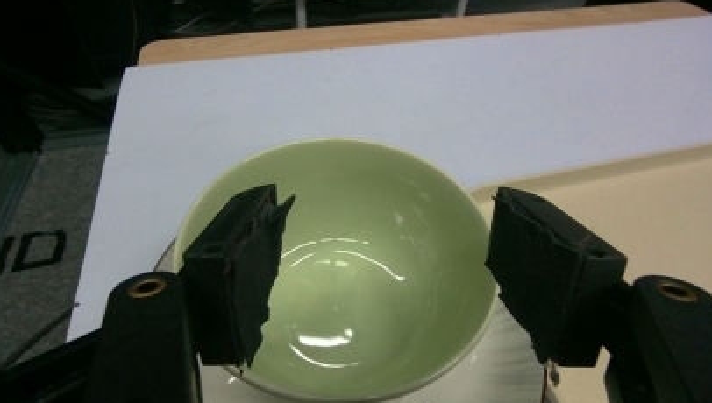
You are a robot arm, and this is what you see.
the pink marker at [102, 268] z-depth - not in frame
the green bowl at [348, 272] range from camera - 21.5 centimeters
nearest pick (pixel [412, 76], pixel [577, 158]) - pixel [577, 158]
